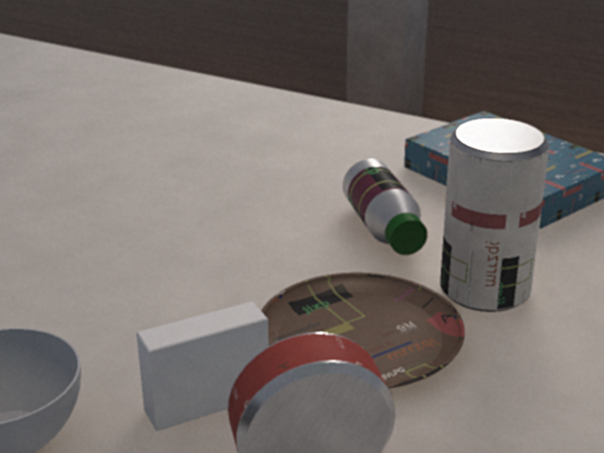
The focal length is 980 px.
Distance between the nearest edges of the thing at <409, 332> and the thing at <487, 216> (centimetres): 0.9 cm
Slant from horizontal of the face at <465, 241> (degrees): 90°
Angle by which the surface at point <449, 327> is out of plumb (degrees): 62°
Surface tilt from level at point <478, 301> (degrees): 90°
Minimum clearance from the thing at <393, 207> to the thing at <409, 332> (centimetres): 3.2 cm
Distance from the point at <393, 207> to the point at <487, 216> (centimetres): 11.2 cm
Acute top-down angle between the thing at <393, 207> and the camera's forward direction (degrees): 15°
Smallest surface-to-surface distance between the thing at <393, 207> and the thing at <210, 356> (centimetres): 17.0 cm
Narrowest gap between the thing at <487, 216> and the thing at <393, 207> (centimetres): 2.6 cm
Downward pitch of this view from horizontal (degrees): 28°
